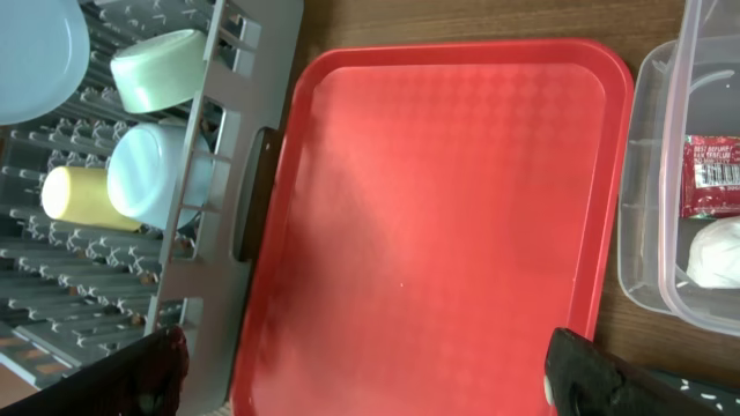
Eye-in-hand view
(1) Could you tell me how far to the left or right the white tissue located at 712,270 is from the fingers (mm)?
Solution: 201 millimeters to the right
(2) how far r the fingers from the red tray located at 433,258
Report lengths in mm.
Solution: 234 millimeters
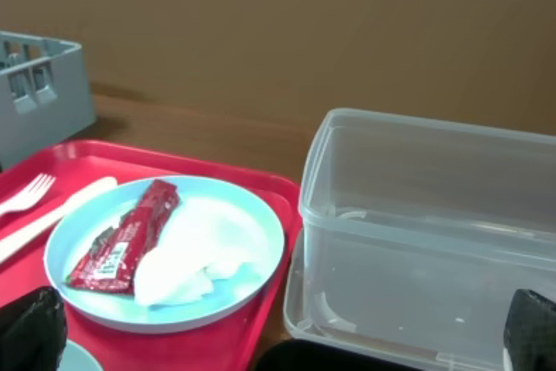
(3) Could you tell me how far to the left or right the red tray located at 191,363 is from the fingers (mm)?
Solution: 60 millimeters to the left
(4) how far r the fingers from the plate located at 219,204
Report lengths in mm.
Solution: 342 millimeters
